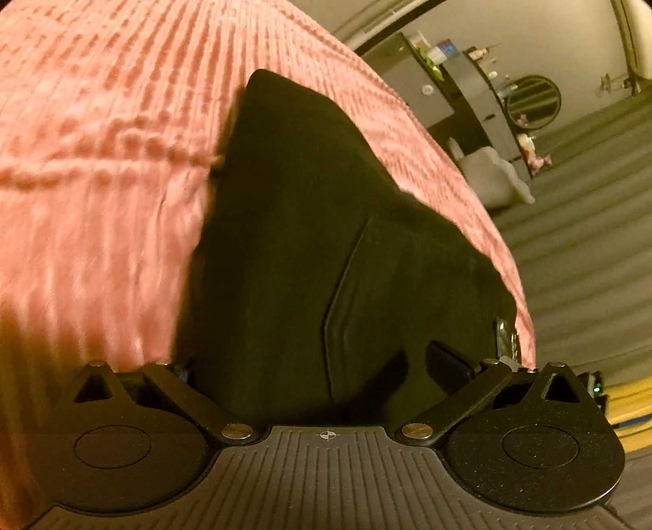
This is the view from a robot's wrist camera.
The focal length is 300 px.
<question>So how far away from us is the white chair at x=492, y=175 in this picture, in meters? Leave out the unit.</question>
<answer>1.353</answer>
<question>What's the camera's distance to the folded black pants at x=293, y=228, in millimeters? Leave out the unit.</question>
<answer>130</answer>
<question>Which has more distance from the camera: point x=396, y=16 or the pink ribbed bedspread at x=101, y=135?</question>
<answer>point x=396, y=16</answer>
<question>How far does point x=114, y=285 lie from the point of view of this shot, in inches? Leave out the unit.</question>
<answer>3.8</answer>
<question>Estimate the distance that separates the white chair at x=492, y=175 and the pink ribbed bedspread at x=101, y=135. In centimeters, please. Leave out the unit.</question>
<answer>163.6</answer>
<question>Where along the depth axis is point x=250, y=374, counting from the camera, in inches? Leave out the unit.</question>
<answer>3.8</answer>
